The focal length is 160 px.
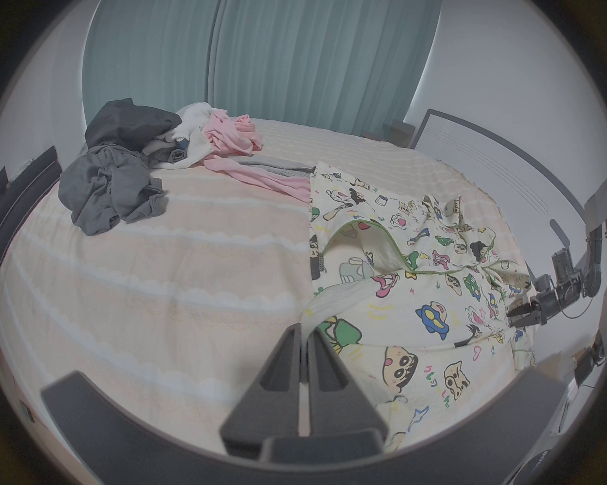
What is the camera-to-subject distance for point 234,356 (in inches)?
4.26

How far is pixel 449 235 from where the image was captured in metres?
0.300

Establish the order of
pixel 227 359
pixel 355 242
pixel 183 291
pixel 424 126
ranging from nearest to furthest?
pixel 227 359 → pixel 183 291 → pixel 355 242 → pixel 424 126

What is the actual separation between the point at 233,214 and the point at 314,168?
20.3 centimetres

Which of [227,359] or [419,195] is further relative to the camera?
[419,195]

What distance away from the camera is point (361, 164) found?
20.68 inches

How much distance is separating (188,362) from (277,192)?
0.266 m

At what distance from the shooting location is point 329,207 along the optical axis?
0.257 meters

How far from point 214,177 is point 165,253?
18.8 cm

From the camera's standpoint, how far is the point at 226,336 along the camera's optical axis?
0.118 m

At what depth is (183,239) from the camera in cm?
17.4

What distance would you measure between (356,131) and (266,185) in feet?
5.123

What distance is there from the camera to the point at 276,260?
0.182 meters

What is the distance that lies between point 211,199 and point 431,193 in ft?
2.262

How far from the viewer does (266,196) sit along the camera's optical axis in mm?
264

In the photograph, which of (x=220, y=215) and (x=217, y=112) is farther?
(x=217, y=112)

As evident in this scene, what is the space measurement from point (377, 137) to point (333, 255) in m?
1.689

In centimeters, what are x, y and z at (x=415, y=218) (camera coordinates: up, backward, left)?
(5.2, -31.0, -24.4)

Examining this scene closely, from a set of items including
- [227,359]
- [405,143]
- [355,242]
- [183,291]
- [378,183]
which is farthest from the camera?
[405,143]

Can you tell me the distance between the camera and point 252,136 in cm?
39.0

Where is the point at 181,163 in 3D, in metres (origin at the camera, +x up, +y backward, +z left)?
(0.175, -0.289, 0.268)

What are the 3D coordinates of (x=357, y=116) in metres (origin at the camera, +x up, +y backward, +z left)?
(1.162, -1.228, -0.498)

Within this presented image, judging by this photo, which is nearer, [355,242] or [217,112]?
[355,242]
